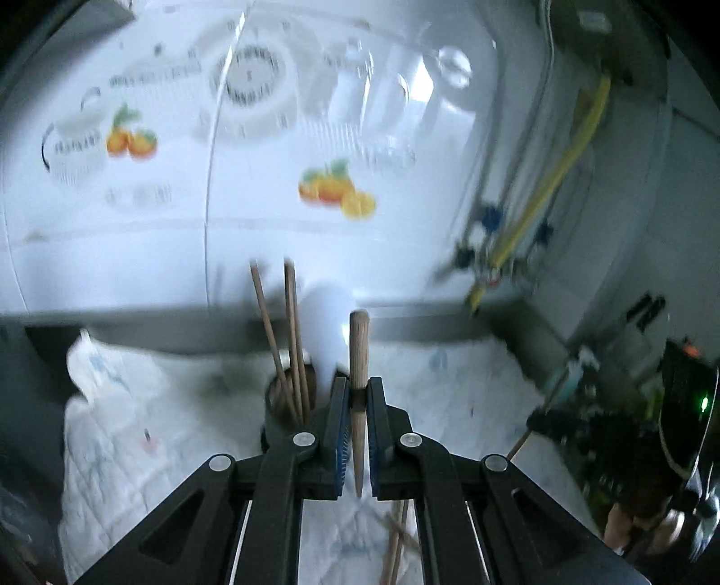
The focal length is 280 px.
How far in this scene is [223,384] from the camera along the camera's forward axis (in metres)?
0.346

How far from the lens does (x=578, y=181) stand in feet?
1.390

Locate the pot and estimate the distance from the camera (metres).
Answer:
(288, 405), 0.272 metres

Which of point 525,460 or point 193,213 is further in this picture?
point 525,460

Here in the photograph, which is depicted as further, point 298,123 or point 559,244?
point 559,244

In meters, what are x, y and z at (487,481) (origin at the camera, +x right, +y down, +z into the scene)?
(0.035, 0.046, 0.060)

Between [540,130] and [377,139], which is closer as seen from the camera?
[377,139]

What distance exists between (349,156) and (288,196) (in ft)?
0.267

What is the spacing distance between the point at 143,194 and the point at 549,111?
1.998 feet

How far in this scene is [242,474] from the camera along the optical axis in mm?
67

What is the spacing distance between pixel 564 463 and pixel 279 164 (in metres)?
0.660

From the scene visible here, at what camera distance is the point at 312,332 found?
0.294 meters

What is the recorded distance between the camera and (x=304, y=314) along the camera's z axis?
299 mm

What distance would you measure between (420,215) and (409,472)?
346 millimetres

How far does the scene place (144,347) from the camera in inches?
10.95

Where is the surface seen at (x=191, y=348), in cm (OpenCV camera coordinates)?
(-21.9, 4.6, 31.1)

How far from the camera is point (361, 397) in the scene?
121 millimetres

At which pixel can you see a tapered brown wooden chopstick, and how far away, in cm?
(359,360), 11.9 cm

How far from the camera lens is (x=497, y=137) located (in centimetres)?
31.4
